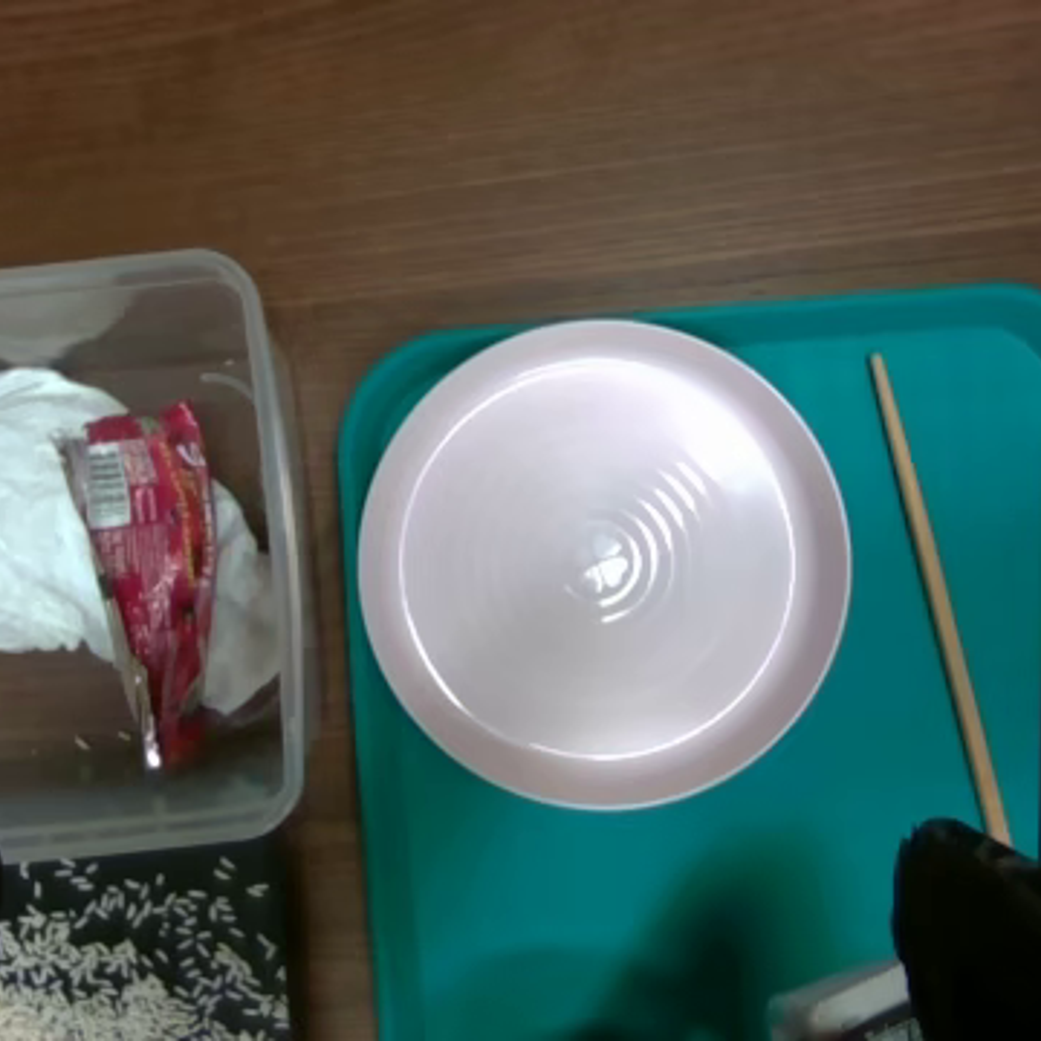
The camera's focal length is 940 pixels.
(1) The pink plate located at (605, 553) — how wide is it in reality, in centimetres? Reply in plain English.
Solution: Measured across, the pink plate located at (605, 553) comes to 19.0 centimetres.
